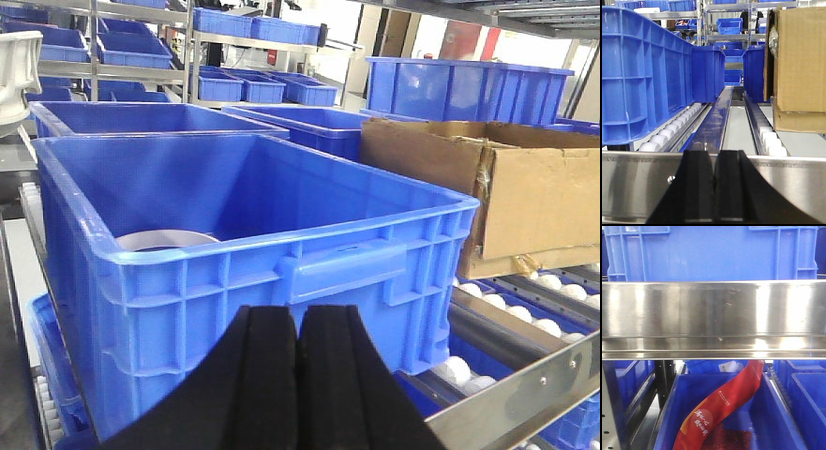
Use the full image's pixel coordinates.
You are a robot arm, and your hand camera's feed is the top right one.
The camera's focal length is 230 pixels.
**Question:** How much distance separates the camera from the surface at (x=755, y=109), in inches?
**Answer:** 23.2 in

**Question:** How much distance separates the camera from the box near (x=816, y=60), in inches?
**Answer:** 13.5 in

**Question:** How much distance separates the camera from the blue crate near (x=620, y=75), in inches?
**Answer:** 10.9 in

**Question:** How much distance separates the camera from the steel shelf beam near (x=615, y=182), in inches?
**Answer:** 8.7 in

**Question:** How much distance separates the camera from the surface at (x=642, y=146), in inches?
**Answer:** 12.9 in

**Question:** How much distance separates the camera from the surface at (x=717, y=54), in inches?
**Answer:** 27.7 in

